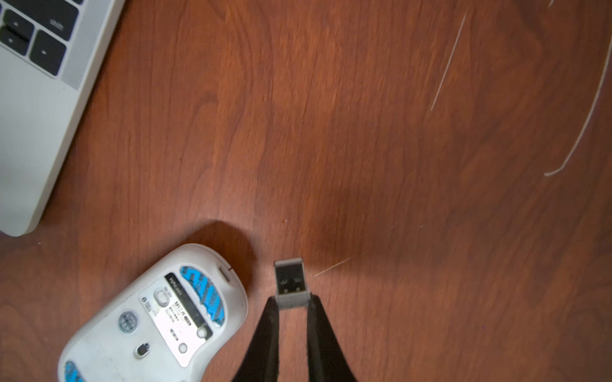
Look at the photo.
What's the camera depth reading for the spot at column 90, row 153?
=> roughly 131 mm
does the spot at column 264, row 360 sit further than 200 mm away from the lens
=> no
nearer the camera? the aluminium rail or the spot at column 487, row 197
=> not in view
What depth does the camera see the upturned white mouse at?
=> roughly 112 mm
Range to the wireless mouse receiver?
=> roughly 94 mm
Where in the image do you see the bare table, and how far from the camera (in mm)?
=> column 381, row 131, 122 mm
